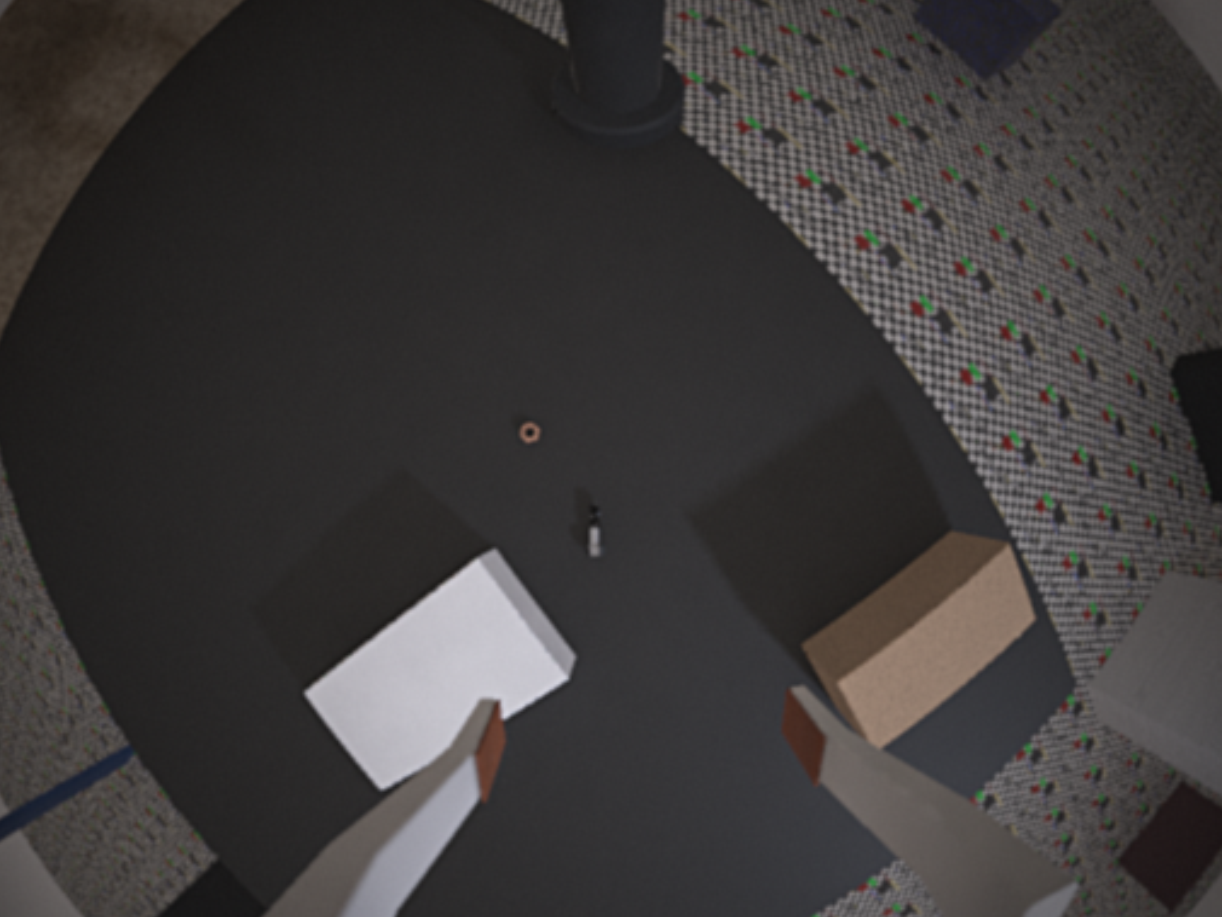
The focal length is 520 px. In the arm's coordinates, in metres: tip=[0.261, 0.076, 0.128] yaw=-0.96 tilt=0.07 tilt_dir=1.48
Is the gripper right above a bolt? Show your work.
Bolt: pixel (594, 533)
Spot straight below the gripper: (638, 584)
Error right in the picture ≈ -0.025 m
Error up in the picture ≈ 0.032 m
Picture right, in the arm's axes = (cos(yaw), sin(yaw)) = (cos(-0.96), sin(-0.96)) = (0.574, -0.819)
Picture up, in the arm's axes = (-sin(yaw), cos(yaw)) = (0.819, 0.574)
Move = error right · picture right + error up · picture up = -0.025 · (0.574, -0.819) + 0.032 · (0.819, 0.574) = (0.012, 0.039) m
Target = tip + move = (0.261, 0.076) + (0.012, 0.039) = (0.273, 0.115) m
Distance to move = √(0.012² + 0.039²) = 0.041 m
Lined up (within 0.02 m)? 0.041 ≥ 0.02, so no
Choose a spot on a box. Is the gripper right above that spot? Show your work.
Box: pixel (441, 671)
Spot straight below the gripper: (638, 584)
Error right in the picture ≈ -0.112 m
Error up in the picture ≈ -0.041 m
Picture right, in the arm's axes = (cos(yaw), sin(yaw)) = (cos(-0.96), sin(-0.96)) = (0.574, -0.819)
Picture up, in the arm's axes = (-sin(yaw), cos(yaw)) = (0.819, 0.574)
Move = error right · picture right + error up · picture up = -0.112 · (0.574, -0.819) + (-0.041) · (0.819, 0.574) = (-0.098, 0.068) m
Target = tip + move = (0.261, 0.076) + (-0.098, 0.068) = (0.163, 0.144) m
Distance to move = √((-0.098)² + 0.068²) = 0.119 m
Lined up (within 0.02 m)? 0.119 ≥ 0.02, so no
